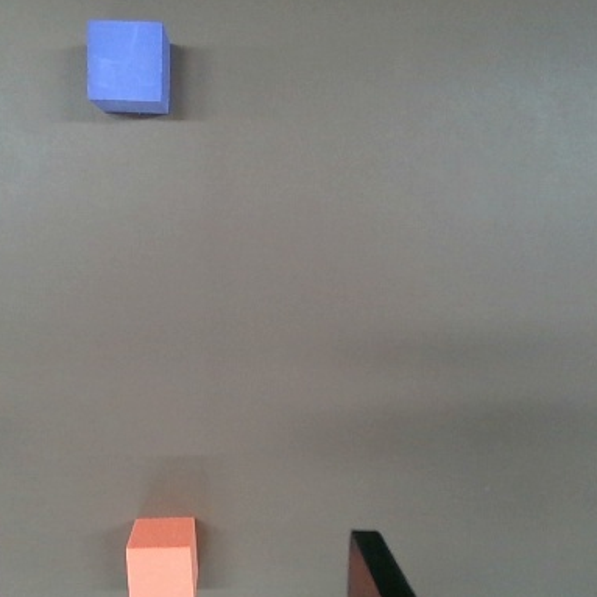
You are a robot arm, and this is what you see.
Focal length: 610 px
Relative to where the gripper currently aims, the blue block at 128,50 lies 5.6 cm to the left and 23.7 cm up.
